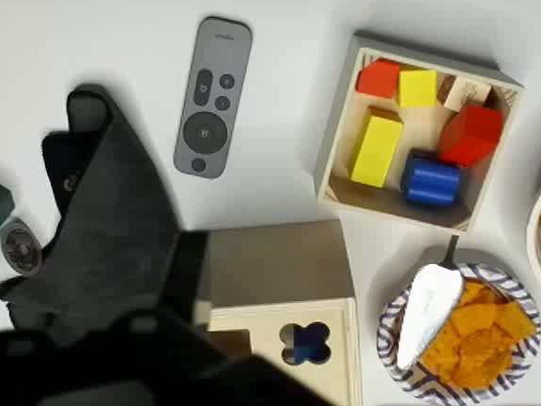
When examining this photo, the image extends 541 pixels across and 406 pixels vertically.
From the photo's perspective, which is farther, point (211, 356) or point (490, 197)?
point (490, 197)

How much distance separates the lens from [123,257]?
0.629 m

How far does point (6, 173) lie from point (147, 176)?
0.135 m

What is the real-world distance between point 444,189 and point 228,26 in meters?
0.230

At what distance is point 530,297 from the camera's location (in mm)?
653

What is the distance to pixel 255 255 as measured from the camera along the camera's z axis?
60.4 centimetres

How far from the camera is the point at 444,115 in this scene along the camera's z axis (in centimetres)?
59.9

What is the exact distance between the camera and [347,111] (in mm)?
602

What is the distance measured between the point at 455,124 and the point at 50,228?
0.383 metres

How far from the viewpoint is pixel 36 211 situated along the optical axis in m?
0.648

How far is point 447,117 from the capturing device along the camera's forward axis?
600mm

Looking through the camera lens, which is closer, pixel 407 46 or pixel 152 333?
pixel 152 333

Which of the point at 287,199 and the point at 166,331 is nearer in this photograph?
the point at 166,331

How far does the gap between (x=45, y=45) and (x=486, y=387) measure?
529 mm

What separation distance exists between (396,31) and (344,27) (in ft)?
0.145

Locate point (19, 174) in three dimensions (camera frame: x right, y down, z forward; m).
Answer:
(-0.233, -0.027, 0.634)

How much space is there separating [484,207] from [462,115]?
0.390 feet

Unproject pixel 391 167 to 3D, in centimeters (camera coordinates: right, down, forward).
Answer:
(10.8, -3.2, 61.8)

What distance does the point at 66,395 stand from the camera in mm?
108

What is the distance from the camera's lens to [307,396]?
0.301 ft

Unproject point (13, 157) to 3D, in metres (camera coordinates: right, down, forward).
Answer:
(-0.236, -0.042, 0.627)
